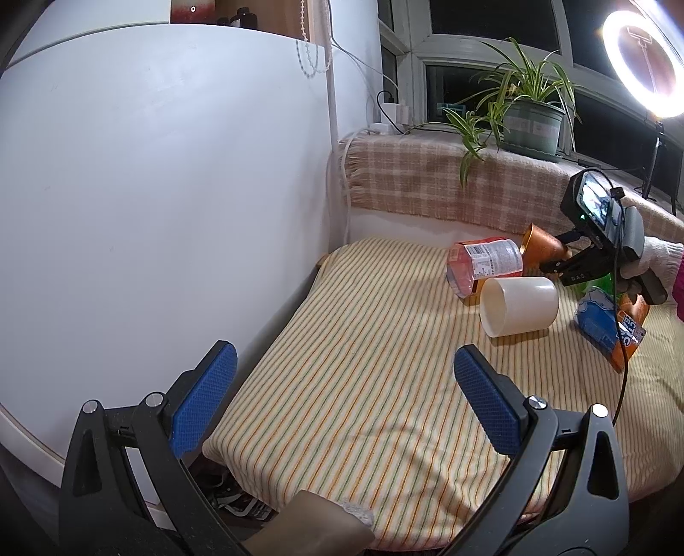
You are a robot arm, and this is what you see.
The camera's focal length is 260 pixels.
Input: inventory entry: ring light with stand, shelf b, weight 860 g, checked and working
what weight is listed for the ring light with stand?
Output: the listed weight is 860 g.
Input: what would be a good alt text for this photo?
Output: a gripper reaches over a covered surface with a few containers on it, while a gloved hand holds another device by the window.
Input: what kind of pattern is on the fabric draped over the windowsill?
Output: it has a pinkish and cream plaid pattern.
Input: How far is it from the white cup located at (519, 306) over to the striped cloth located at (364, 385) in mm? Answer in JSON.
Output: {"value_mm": 195}
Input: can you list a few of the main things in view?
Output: potted plant, ring light, white cup, blue packet, clear jar, gripper
